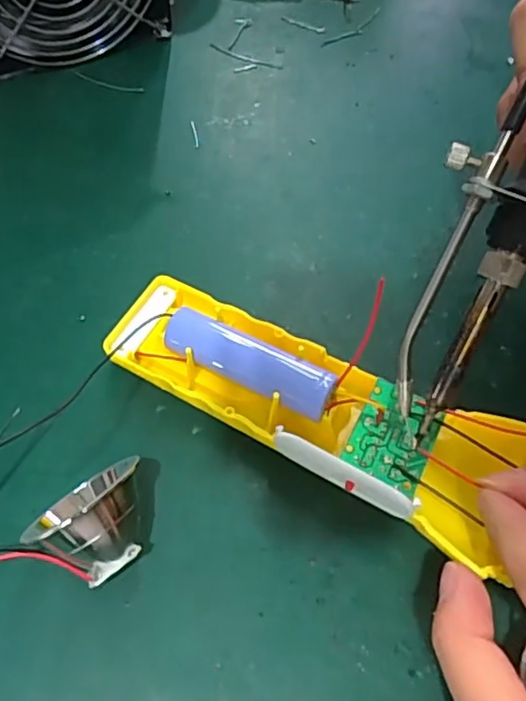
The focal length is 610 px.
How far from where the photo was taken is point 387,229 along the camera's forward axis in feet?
0.957

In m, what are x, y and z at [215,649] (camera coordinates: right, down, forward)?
(-0.016, 0.097, 0.207)

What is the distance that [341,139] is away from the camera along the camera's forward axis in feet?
1.045

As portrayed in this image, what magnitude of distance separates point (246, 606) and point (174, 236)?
6.38 inches

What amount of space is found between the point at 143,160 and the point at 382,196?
0.124 m

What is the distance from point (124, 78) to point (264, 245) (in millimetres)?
142

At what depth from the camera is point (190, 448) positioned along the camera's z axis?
0.777 feet

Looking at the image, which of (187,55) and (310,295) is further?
(187,55)

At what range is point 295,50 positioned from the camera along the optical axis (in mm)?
352

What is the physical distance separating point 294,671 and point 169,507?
66 mm

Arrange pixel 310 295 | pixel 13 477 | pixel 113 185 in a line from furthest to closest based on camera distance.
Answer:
1. pixel 113 185
2. pixel 310 295
3. pixel 13 477

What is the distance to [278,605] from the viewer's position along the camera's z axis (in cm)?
21.4

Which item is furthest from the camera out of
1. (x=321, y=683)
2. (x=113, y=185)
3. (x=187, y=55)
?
(x=187, y=55)

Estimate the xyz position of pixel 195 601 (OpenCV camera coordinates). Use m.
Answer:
(-0.023, 0.084, 0.213)

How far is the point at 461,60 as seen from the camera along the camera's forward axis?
0.352 m

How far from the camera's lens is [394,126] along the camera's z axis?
323mm

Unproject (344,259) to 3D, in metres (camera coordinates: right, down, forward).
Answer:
(0.038, -0.043, 0.283)

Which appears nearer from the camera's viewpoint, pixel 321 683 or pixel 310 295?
pixel 321 683

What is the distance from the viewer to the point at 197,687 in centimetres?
20.1

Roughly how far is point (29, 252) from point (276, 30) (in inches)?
8.30

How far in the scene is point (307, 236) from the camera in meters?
0.286

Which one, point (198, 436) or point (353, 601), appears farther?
point (198, 436)

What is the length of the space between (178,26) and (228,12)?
3.3cm
